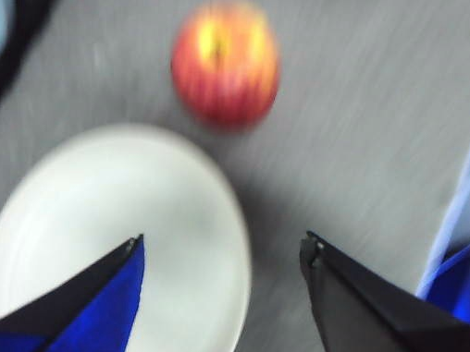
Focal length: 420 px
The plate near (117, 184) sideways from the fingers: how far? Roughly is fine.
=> To be in line with the plate near (117, 184), the fingertips should slide 81 mm left.
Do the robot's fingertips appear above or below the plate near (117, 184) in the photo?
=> The robot's fingertips appear below the plate near (117, 184) in the photo.
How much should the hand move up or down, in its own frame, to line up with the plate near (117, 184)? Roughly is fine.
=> For the arm to point straight at the plate near (117, 184), its up/down shift in the gripper frame is 56 mm down.
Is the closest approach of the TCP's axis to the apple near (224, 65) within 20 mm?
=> no
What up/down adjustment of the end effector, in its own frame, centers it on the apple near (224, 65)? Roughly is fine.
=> In the gripper's own frame, the vertical correction needed to align with the apple near (224, 65) is 37 mm up.
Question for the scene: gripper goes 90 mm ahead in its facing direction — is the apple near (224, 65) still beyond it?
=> yes
